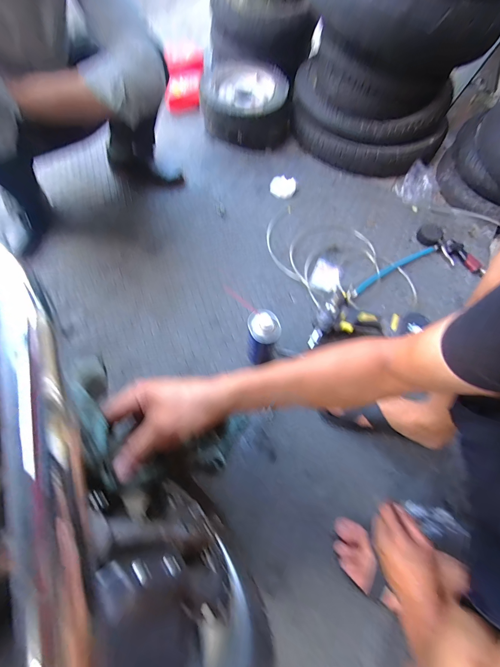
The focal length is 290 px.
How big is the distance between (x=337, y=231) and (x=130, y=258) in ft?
2.140

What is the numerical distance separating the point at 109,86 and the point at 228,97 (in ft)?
2.362

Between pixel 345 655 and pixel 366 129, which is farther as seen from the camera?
pixel 366 129

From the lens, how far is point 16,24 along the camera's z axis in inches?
19.14

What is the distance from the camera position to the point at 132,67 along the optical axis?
0.513 meters

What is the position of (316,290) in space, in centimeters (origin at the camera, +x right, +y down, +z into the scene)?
(19.1, -12.3, 82.2)

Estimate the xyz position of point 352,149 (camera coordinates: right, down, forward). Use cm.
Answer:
(36.6, -65.4, 102.3)

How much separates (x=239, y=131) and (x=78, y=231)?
65.9cm

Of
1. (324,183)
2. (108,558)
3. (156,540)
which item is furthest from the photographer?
(324,183)

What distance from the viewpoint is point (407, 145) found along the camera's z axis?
1.002 metres

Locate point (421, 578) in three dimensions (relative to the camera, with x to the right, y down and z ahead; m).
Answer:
(0.261, 0.374, 0.439)

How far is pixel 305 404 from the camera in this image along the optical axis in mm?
374

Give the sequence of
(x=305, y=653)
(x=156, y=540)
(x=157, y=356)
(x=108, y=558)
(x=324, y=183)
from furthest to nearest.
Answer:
(x=324, y=183) → (x=157, y=356) → (x=305, y=653) → (x=156, y=540) → (x=108, y=558)

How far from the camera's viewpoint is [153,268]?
0.834 metres

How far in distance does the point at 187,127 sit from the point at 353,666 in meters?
1.545

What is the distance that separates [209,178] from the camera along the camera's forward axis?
3.253 feet

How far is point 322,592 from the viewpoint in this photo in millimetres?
543

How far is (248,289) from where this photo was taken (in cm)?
82.0

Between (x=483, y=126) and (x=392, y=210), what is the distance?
0.356 m

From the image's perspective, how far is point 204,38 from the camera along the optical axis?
1542 mm

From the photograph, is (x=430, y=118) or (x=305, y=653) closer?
(x=305, y=653)

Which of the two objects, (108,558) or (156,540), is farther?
(156,540)

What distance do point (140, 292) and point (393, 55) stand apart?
1076 millimetres
